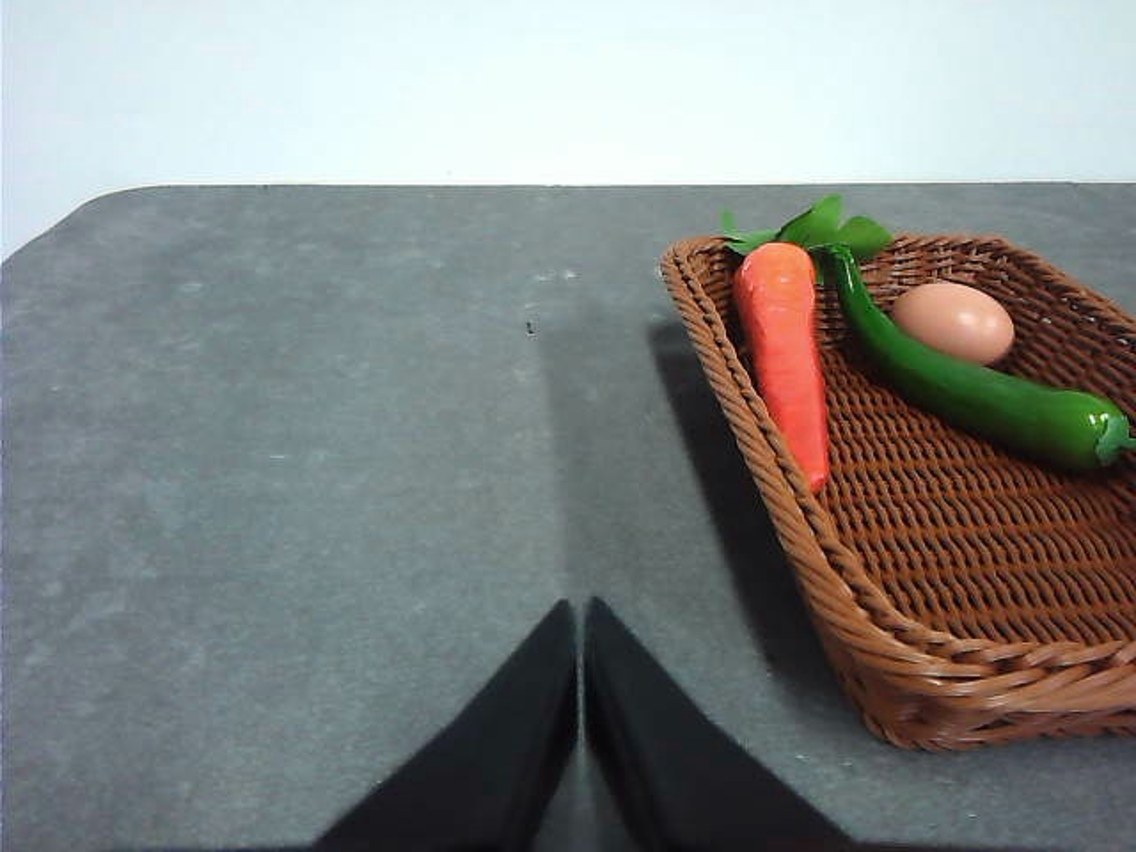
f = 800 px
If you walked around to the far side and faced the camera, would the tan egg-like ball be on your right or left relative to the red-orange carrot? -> left
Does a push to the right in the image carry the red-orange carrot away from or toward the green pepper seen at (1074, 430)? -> toward
